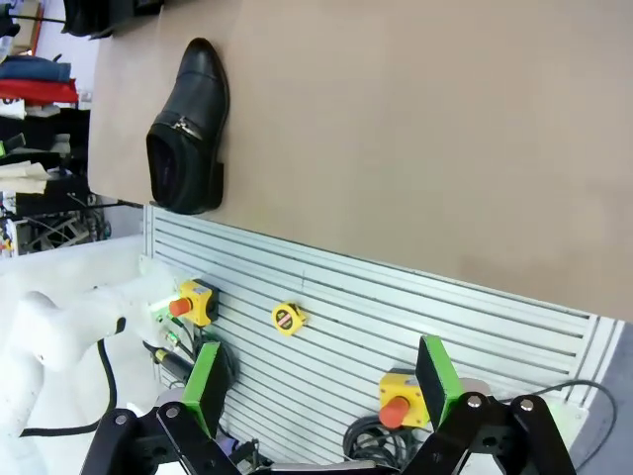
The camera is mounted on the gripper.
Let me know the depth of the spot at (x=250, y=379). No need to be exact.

77 centimetres

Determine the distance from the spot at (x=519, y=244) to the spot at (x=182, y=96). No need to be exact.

47 centimetres

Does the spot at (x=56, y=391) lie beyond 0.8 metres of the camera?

Yes

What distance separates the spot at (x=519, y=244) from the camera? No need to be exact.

32 centimetres

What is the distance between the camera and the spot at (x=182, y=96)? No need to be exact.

46 centimetres

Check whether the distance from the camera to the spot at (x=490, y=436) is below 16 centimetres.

Yes

